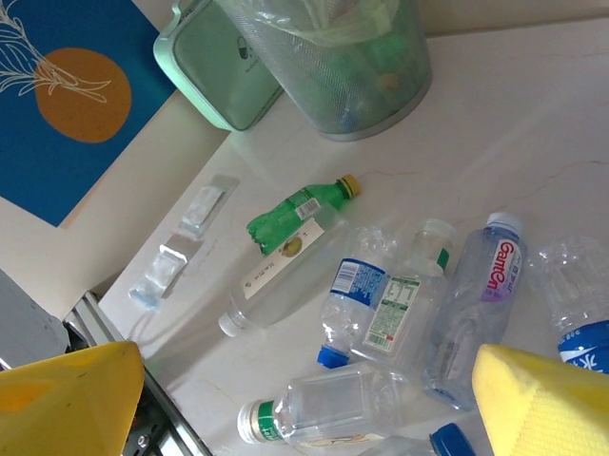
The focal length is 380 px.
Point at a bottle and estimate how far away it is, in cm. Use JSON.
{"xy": [472, 317], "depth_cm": 31.4}
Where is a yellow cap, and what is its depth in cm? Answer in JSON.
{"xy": [349, 182], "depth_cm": 51.0}
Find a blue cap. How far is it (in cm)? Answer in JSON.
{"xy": [449, 442], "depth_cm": 28.1}
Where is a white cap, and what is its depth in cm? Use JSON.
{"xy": [506, 220], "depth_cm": 35.1}
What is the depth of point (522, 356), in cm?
8.3
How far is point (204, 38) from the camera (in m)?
0.656
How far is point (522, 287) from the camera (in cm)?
35.0
